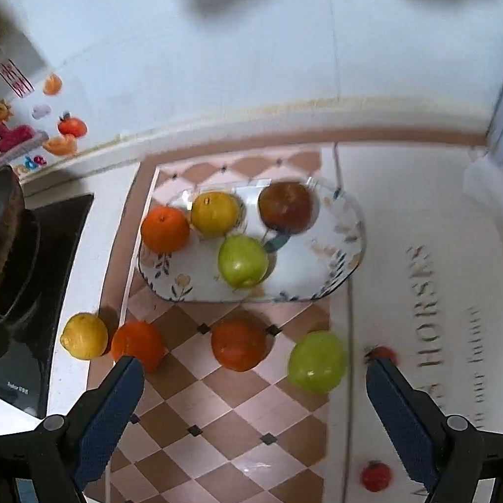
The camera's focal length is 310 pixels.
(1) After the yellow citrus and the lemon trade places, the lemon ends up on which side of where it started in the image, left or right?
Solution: right
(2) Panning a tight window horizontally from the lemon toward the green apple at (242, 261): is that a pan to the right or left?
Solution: right
